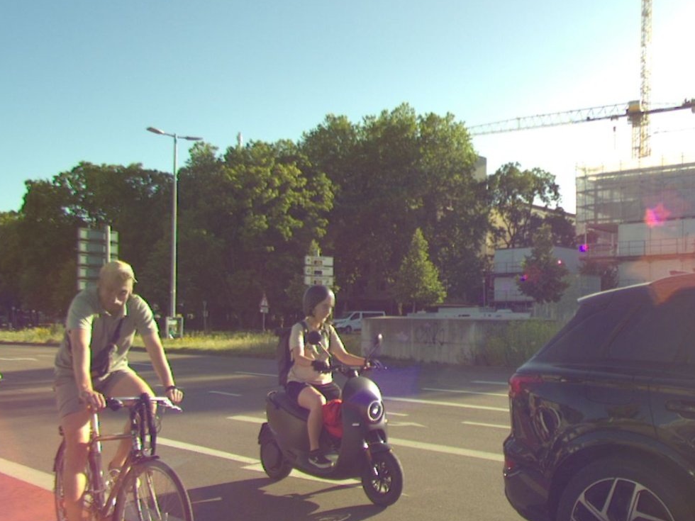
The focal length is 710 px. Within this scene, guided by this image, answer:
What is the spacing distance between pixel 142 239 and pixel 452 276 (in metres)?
34.3

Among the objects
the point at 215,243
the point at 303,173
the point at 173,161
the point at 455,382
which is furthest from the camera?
the point at 303,173

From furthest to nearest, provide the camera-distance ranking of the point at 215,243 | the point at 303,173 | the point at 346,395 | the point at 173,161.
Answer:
the point at 303,173
the point at 215,243
the point at 173,161
the point at 346,395

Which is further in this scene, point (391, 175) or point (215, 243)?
point (391, 175)

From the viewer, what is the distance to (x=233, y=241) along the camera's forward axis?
66.9 meters

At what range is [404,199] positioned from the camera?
74.1 metres

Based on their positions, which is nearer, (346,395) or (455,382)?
(346,395)

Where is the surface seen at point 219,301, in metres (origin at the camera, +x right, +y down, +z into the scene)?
(-11.54, 3.71, 67.04)

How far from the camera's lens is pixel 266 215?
66765 millimetres

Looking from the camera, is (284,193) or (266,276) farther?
(284,193)

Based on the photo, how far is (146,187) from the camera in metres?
80.9

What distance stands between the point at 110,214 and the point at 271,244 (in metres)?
23.6

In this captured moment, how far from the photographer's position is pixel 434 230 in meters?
79.0

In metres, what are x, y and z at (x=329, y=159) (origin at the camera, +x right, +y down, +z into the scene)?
(-1.86, -11.09, 81.65)

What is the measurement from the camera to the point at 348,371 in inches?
220

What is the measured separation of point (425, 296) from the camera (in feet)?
132

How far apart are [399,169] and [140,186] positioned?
27.9 meters

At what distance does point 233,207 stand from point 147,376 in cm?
5914

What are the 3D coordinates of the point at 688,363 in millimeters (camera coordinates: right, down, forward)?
(1573, 462, 3079)

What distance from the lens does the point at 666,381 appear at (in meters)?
3.07

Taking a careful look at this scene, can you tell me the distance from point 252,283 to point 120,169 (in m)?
25.7

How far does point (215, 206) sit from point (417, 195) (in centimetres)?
2302

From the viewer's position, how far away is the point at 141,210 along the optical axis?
80.3m
